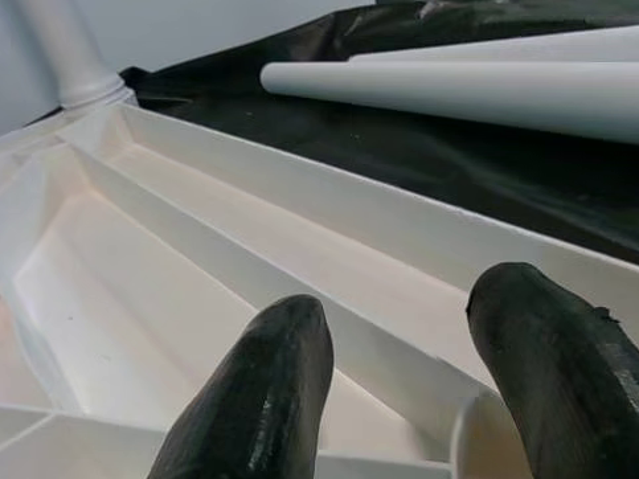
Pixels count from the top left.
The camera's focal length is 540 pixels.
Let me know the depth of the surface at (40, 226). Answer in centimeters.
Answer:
roughly 28.6 centimeters
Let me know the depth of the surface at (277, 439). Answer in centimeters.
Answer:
roughly 6.4 centimeters
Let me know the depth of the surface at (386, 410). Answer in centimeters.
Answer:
roughly 13.7 centimeters
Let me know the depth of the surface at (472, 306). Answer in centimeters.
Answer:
roughly 10.0 centimeters
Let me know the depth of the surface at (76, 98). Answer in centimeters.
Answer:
roughly 37.8 centimeters
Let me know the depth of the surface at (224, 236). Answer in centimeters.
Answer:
roughly 19.5 centimeters
